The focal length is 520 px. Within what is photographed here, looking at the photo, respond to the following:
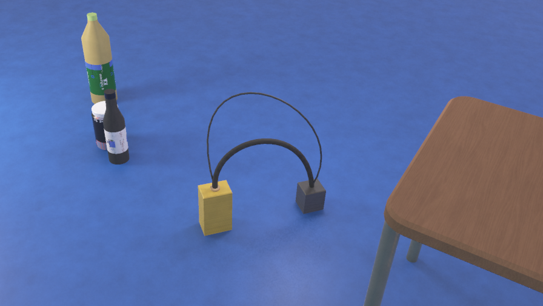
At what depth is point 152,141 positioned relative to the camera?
65.26 inches

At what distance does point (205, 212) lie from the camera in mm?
1289

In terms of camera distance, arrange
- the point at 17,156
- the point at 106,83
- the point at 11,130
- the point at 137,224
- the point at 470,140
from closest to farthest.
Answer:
the point at 470,140, the point at 137,224, the point at 17,156, the point at 11,130, the point at 106,83

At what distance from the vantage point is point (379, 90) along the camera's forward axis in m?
2.016

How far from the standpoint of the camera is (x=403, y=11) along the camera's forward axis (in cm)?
272.4

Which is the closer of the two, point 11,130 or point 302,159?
point 302,159

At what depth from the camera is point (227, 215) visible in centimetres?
132.3

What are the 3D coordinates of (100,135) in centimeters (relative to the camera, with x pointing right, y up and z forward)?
(-51.2, 5.4, 156.8)

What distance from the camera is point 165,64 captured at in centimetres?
209.3

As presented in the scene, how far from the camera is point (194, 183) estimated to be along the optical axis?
4.930 ft

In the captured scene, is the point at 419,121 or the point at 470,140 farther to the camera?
the point at 419,121

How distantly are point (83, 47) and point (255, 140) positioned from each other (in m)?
0.800

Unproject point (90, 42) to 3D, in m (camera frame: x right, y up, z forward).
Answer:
(-0.582, 0.356, 1.679)

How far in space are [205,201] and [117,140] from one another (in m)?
0.400

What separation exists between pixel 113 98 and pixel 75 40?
929mm

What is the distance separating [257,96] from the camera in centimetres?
192.3

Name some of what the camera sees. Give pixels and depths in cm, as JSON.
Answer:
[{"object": "bottle", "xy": [115, 130], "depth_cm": 148.5}]

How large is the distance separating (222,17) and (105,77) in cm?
91.7
